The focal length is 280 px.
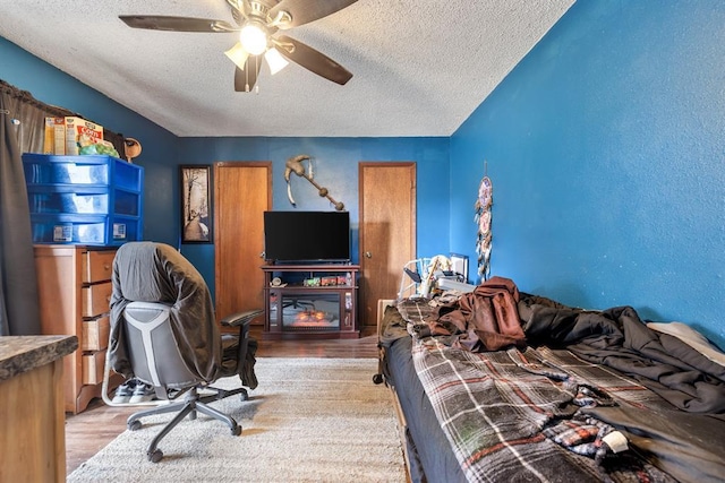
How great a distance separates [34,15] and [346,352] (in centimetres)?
313

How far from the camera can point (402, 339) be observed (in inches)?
56.9

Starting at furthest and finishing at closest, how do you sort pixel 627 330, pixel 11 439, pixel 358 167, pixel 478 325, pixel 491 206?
pixel 358 167 > pixel 491 206 > pixel 478 325 > pixel 627 330 > pixel 11 439

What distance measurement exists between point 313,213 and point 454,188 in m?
1.70

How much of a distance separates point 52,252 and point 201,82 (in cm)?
158

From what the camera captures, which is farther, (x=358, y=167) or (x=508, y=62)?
(x=358, y=167)

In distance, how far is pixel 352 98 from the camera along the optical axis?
257 cm

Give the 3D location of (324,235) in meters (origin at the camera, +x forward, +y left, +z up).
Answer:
(3.32, 0.44, 0.07)

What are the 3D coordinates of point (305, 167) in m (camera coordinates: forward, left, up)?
(3.54, 0.71, 0.92)

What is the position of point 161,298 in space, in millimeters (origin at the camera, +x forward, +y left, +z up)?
(1423, 1006, -283)

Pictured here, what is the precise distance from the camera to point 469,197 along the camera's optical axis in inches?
116

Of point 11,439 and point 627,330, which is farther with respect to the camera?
point 627,330

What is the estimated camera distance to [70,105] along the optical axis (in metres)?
2.22

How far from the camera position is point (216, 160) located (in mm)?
3553

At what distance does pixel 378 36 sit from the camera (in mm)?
1739

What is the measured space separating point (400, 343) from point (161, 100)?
9.77ft

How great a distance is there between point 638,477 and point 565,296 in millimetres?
1208

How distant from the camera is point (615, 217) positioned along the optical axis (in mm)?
1232

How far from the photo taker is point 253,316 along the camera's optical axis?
1.76 m

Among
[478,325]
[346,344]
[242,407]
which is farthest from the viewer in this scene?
[346,344]

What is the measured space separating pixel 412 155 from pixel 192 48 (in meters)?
2.45

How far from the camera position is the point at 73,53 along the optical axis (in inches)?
76.2
